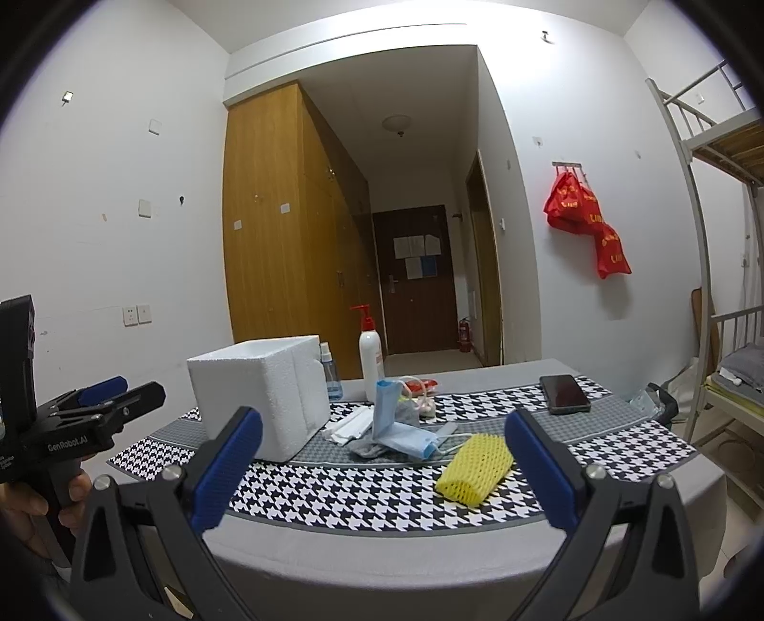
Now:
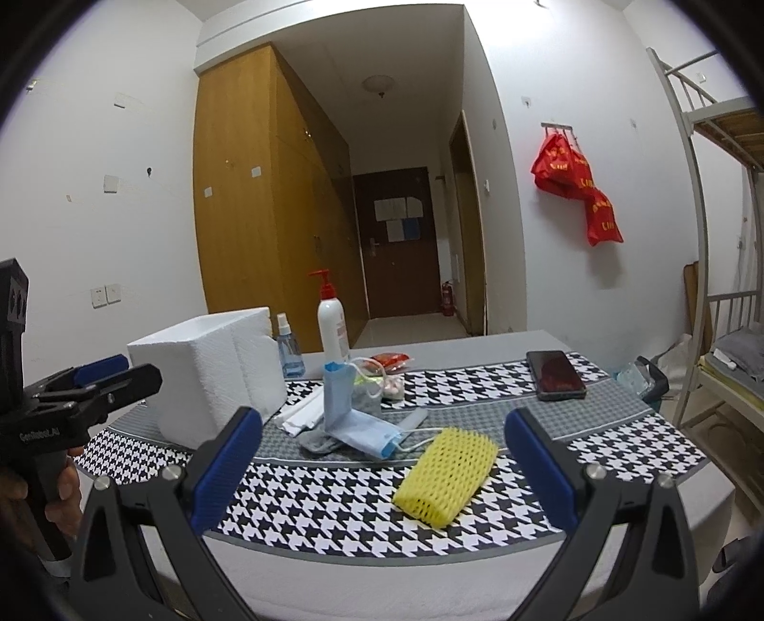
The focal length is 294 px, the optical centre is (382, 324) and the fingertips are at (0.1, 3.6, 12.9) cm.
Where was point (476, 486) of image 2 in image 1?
[501, 476]
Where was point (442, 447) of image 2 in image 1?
[473, 446]
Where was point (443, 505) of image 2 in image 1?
[477, 487]
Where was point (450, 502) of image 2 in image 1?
[483, 485]
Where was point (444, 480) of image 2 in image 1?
[475, 471]
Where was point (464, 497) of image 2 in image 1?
[492, 484]
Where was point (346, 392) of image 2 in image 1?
[391, 407]
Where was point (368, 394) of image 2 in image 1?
[410, 407]
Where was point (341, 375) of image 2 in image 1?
[390, 390]
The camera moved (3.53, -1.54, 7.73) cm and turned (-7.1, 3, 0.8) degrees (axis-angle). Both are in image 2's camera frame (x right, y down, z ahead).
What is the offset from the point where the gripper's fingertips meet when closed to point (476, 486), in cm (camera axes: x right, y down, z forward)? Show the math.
Same point in image 1: (501, 476)
Lens distortion: large, but it has little effect on this depth
Corrected for the turn = (501, 476) rotated by (7.1, -3, -0.8) degrees = (479, 429)
Parallax in y = 429 − 486 = -57 px
Pixels from centre = 429 − 324 = 105 px
Depth = (focal length × move down − pixels from centre × move ahead) ÷ parallax = (294 × (-1.54) − 105 × 7.73) ÷ (-57) = (-452.76 − 811.65) ÷ (-57) = -1264.41 ÷ (-57) = 22.2 cm
Right of the camera ≈ 8.3 cm
Down from the camera ≈ 14.4 cm
Offset = (right, down, depth) − fingertips = (8.3, 14.4, 22.2) − (0.1, 3.6, 12.9) = (8.2, 10.8, 9.3) cm
Is that point where the fingertips would close? no
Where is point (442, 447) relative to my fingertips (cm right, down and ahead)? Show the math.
Same point in image 1: (473, 446)
Lens distortion: too large to triangulate
Depth by eye ≈ 26.7 cm
Right of the camera ≈ 5.9 cm
Down from the camera ≈ 12.1 cm
Offset = (right, down, depth) − fingertips = (5.9, 12.1, 26.7) − (0.1, 3.6, 12.9) = (5.8, 8.5, 13.8) cm
Is that point where the fingertips would close? no
